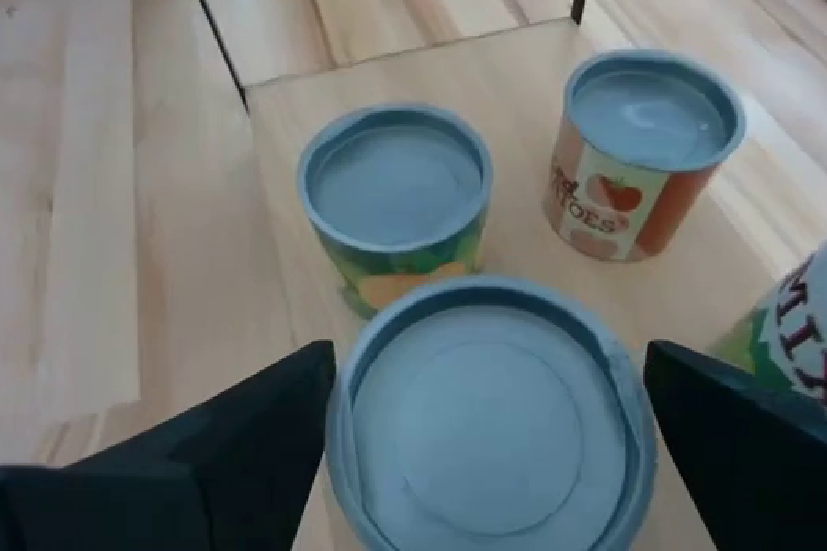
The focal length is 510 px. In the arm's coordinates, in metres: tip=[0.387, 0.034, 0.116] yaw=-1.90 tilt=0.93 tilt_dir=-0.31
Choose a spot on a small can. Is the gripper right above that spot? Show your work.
Small can: pixel (653, 121)
Going straight down, the gripper lands at: (500, 358)
Error right in the picture ≈ 0.065 m
Error up in the picture ≈ 0.108 m
Picture right, in the arm's axes = (cos(yaw), sin(yaw)) = (cos(-1.90), sin(-1.90)) = (-0.323, -0.946)
Picture up, in the arm's axes = (-sin(yaw), cos(yaw)) = (0.946, -0.323)
Move = error right · picture right + error up · picture up = 0.065 · (-0.323, -0.946) + 0.108 · (0.946, -0.323) = (0.081, -0.096) m
Goal = tip + move = (0.387, 0.034) + (0.081, -0.096) = (0.468, -0.062) m
Distance to move = √(0.081² + (-0.096)²) = 0.126 m
Lined up (within 0.02 m)? 0.126 ≥ 0.02, so no
